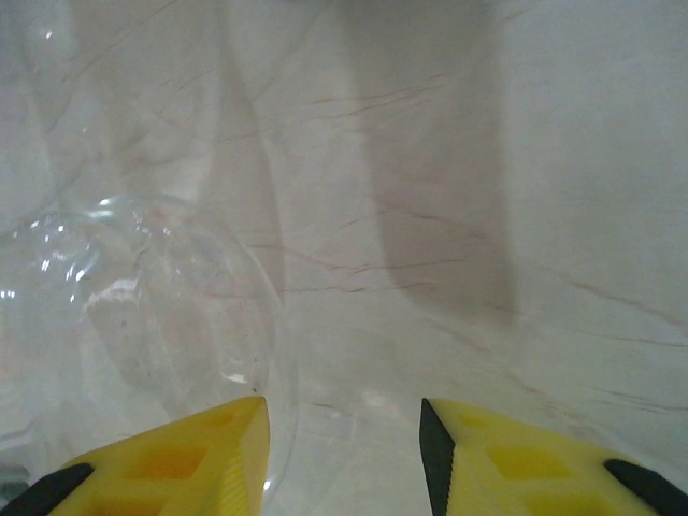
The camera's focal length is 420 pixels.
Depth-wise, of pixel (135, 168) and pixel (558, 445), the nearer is pixel (558, 445).
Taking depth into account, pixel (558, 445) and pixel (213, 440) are 57 mm apart.
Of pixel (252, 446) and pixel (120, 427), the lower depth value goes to pixel (252, 446).
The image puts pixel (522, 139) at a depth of 89 mm.
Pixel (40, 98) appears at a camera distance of 185 mm.
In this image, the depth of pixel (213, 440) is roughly 70 mm.
